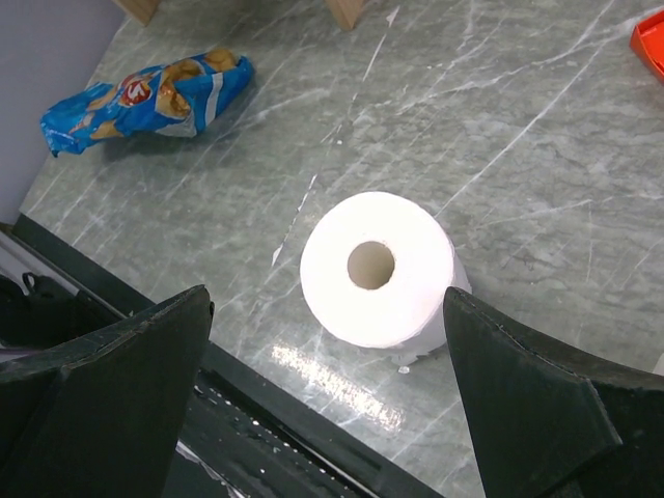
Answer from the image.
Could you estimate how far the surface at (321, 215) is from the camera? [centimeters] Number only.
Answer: 42.9
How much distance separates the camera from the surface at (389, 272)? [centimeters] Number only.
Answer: 28.3
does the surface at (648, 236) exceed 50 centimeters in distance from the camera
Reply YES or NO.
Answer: NO
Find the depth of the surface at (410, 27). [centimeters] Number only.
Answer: 45.0
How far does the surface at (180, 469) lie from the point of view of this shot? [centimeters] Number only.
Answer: 40.7
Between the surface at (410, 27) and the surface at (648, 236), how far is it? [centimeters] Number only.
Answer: 31.8
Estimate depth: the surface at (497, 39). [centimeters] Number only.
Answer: 40.4
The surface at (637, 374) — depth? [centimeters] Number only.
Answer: 7.4
